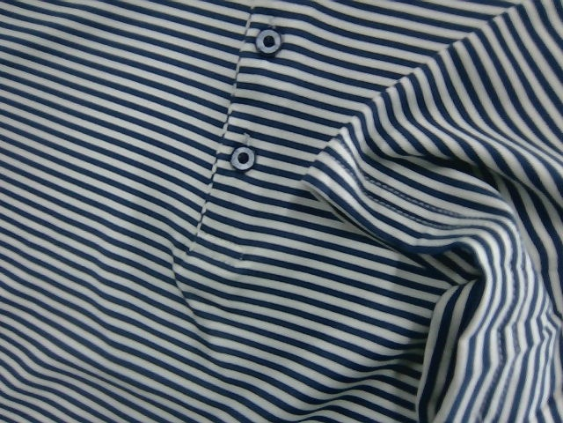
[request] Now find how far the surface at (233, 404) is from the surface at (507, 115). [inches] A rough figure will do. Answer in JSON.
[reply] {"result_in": 6}
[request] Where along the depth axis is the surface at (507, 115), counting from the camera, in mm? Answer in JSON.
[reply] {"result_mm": 155}
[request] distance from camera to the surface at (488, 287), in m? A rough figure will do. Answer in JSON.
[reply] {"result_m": 0.13}
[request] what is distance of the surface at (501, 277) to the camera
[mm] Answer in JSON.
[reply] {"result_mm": 134}
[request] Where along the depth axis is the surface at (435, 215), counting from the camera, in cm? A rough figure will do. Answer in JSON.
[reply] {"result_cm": 15}
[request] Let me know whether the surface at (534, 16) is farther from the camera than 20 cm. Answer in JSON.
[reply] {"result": false}
